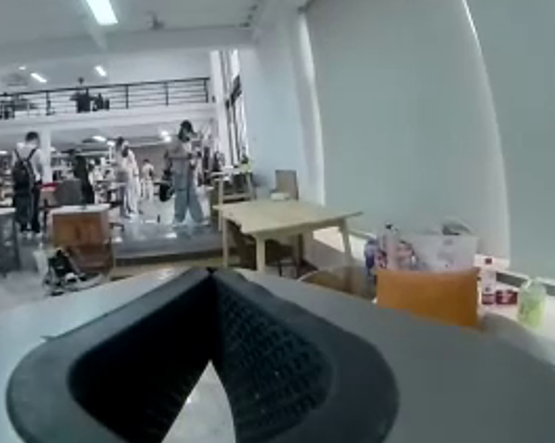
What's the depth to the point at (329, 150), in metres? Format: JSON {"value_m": 2.840}
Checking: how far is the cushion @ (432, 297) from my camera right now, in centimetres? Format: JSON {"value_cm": 118.7}
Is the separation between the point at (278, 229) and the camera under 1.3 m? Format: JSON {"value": false}
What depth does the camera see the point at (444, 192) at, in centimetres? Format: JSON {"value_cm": 169.5}
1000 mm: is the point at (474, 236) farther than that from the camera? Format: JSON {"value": true}
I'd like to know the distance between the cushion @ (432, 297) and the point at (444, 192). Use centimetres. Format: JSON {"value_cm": 73.5}
